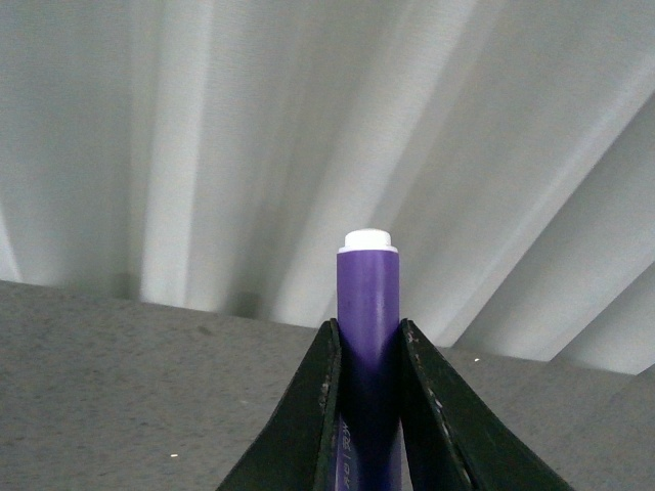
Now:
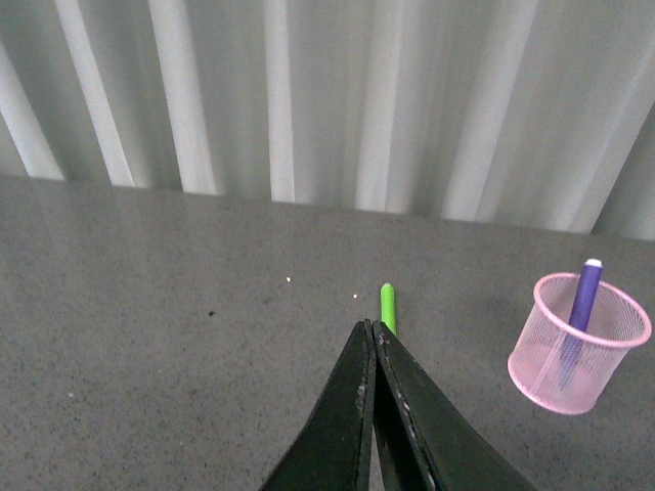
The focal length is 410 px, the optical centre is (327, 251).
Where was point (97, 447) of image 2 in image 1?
out of view
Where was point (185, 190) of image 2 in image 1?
out of view
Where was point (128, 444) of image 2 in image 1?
out of view
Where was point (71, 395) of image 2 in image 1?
out of view
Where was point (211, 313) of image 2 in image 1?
out of view
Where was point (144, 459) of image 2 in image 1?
out of view
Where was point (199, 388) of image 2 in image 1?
out of view
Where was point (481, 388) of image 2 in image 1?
out of view
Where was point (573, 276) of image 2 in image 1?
out of view
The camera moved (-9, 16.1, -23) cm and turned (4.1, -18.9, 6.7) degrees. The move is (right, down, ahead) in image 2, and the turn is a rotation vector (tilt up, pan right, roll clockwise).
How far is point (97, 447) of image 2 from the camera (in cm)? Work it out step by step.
Match in image 1: out of view, so can't triangulate
Depth by eye ≈ 32.0 cm
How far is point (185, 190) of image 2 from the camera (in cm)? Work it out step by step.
Match in image 1: out of view, so can't triangulate
Depth by eye ≈ 71.3 cm
